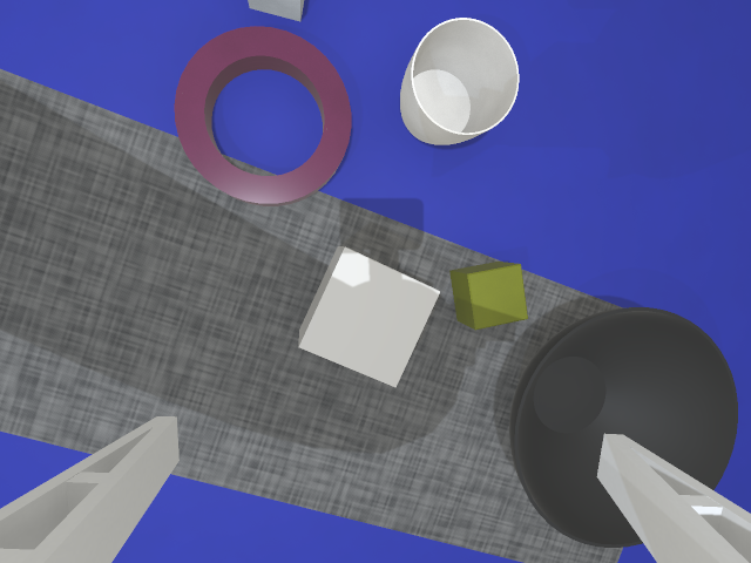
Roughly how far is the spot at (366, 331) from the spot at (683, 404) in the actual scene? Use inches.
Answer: 10
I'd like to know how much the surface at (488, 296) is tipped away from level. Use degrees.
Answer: 0
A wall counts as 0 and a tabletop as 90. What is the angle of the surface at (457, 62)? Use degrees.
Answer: 11
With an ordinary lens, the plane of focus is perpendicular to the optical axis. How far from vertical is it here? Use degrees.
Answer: 80
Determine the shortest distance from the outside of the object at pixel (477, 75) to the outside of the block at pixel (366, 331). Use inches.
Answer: 4
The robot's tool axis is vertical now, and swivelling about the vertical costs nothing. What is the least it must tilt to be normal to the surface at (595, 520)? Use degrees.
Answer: 65
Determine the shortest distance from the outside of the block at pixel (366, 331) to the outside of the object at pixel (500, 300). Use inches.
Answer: 1
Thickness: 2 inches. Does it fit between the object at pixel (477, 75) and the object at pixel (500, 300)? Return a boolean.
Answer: true
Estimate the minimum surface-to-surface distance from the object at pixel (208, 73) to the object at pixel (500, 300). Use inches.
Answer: 4
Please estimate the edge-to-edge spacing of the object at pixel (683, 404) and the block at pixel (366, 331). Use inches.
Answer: 3
